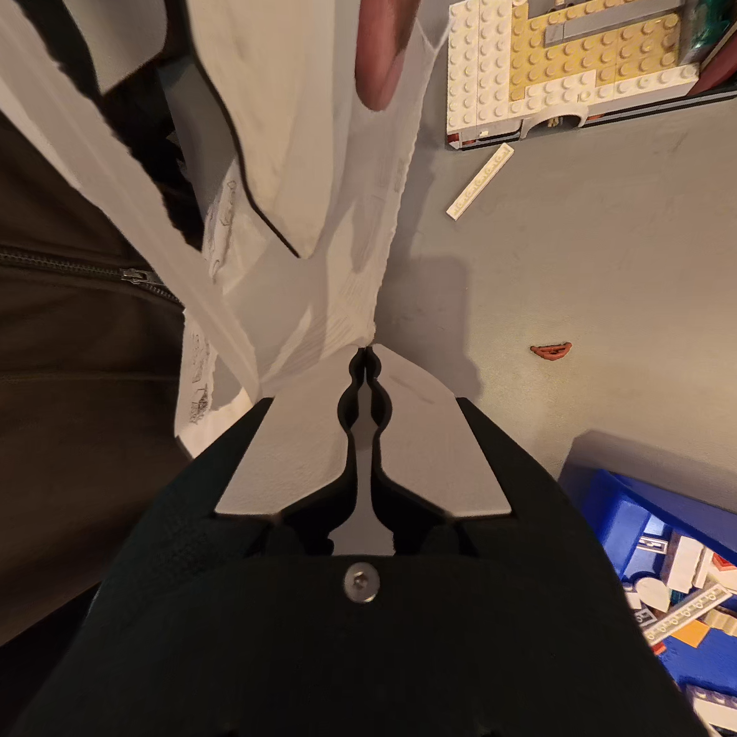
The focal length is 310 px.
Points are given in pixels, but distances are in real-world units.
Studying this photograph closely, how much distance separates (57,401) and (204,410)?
5.01 inches

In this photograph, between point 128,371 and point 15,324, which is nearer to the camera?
point 15,324

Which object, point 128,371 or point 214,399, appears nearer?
point 214,399

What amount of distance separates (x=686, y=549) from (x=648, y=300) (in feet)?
0.456

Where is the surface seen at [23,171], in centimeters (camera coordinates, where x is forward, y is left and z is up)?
(17.7, 19.7, 11.3)

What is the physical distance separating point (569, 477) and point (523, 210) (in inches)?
6.62

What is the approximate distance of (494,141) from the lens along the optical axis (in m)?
0.186

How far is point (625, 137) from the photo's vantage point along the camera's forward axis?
16.9 centimetres

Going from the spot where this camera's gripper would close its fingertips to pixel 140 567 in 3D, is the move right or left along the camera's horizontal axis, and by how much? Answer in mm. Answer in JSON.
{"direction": "left", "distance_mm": 40}

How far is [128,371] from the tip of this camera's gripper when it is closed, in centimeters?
17.6

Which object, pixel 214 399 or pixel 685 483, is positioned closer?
pixel 214 399

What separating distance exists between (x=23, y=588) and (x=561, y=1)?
16.45 inches

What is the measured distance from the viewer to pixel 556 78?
16.1 centimetres

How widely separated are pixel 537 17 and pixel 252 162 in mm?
204

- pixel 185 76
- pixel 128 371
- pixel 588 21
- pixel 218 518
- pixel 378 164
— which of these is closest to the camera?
pixel 218 518

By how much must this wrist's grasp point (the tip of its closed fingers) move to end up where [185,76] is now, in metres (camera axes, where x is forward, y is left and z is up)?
(0.096, 0.141, 0.219)

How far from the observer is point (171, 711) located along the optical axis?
0.038 meters

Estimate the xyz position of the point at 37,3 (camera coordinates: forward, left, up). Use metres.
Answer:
(0.061, 0.065, 0.072)

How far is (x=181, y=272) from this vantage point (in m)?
0.077

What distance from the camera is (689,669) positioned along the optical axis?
0.594 ft

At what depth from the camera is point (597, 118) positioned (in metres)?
0.167

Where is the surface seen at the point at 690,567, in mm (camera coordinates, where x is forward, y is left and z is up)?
(170, -177, -109)

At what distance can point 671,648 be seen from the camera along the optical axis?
18.3cm

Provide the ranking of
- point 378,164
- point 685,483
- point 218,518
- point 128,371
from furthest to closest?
point 128,371 → point 685,483 → point 378,164 → point 218,518

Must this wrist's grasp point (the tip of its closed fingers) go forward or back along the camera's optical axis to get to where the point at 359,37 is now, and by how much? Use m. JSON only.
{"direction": "back", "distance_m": 0.079}

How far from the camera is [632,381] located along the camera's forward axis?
0.587 ft

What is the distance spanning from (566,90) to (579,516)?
20.3cm
